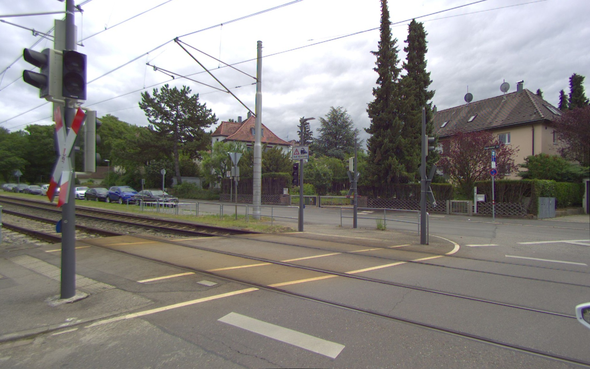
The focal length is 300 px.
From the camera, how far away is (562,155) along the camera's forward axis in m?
23.8

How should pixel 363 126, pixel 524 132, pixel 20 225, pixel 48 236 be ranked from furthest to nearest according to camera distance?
pixel 524 132, pixel 363 126, pixel 20 225, pixel 48 236

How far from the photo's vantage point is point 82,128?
4.20 meters

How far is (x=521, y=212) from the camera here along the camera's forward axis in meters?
18.1

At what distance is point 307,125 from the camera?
171 feet

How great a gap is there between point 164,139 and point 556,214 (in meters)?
40.3

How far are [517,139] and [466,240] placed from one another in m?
24.5

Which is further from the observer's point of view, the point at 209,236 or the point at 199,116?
the point at 199,116

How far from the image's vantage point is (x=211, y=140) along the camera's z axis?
139 feet

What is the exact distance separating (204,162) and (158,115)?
12992 mm

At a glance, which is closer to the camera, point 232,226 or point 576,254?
point 576,254

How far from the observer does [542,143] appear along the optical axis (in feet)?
89.1

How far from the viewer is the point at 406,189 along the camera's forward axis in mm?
22356

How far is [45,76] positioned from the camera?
400 cm

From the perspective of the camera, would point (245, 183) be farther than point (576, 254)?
Yes

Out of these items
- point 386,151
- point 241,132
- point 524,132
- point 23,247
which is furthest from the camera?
point 241,132

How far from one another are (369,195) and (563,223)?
1163 cm

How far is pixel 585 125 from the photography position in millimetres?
23392

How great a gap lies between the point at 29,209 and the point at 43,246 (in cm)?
1278

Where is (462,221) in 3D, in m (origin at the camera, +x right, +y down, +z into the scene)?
(8.69, 1.73, 15.89)

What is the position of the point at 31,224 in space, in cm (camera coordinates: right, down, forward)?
(-1010, 138, 1149)

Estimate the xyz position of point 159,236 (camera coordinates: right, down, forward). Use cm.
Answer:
(-392, 135, 858)

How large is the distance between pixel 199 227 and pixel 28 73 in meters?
8.76
